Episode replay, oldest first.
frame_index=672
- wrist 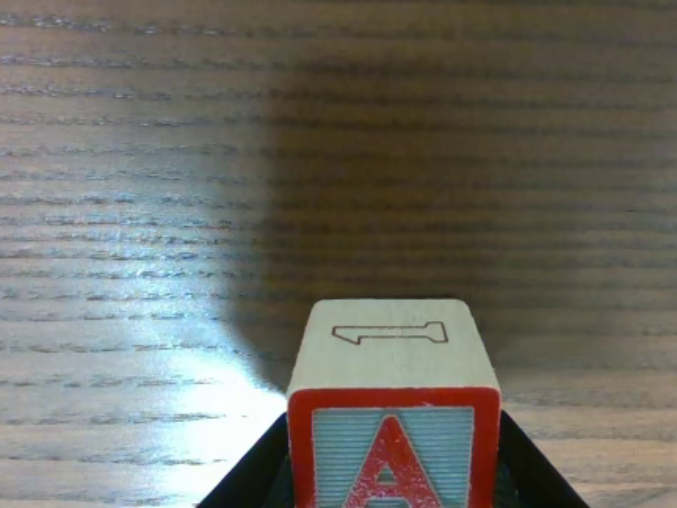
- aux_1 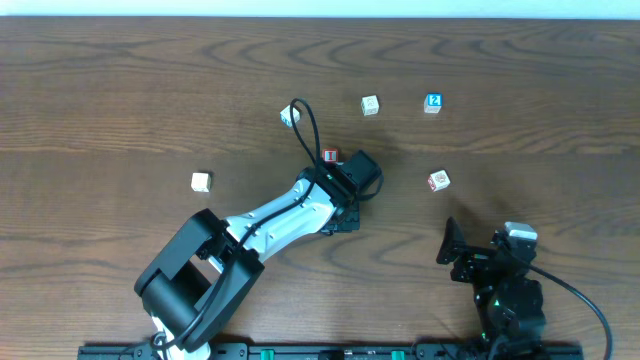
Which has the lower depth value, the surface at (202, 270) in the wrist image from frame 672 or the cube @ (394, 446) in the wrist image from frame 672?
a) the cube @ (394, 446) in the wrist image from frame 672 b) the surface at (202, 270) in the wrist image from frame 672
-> a) the cube @ (394, 446) in the wrist image from frame 672
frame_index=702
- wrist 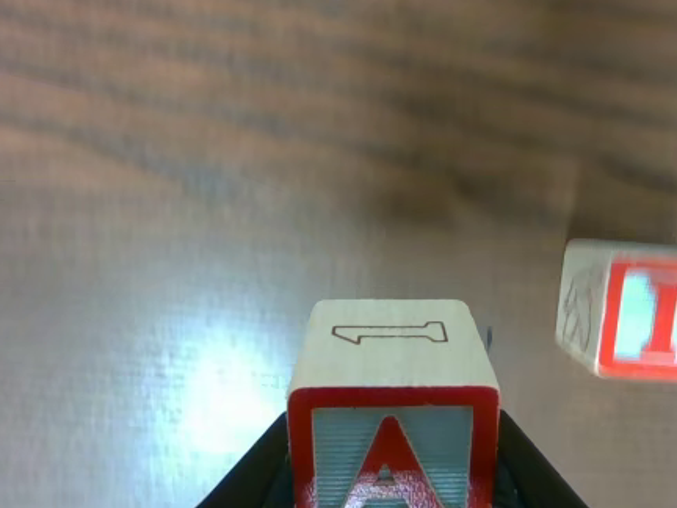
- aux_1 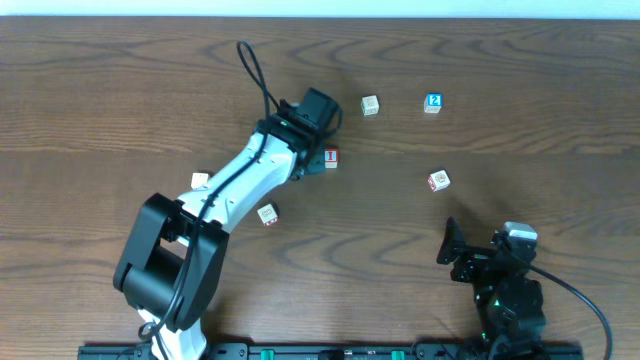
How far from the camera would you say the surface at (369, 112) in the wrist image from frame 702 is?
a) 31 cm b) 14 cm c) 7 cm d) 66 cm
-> b) 14 cm
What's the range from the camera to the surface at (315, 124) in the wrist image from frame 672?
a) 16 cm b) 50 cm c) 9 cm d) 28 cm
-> c) 9 cm
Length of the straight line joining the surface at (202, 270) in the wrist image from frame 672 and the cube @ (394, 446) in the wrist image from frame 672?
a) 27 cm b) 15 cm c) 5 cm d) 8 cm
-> c) 5 cm
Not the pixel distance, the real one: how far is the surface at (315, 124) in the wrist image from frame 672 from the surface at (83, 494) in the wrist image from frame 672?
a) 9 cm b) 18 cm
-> a) 9 cm
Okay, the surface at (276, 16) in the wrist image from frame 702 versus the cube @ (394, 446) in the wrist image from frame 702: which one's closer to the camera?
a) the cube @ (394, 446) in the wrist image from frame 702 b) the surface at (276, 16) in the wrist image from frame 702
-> a) the cube @ (394, 446) in the wrist image from frame 702
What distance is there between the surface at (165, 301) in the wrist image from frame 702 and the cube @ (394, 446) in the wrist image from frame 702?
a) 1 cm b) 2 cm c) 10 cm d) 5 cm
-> c) 10 cm
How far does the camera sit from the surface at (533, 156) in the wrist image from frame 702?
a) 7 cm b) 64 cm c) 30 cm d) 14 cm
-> d) 14 cm
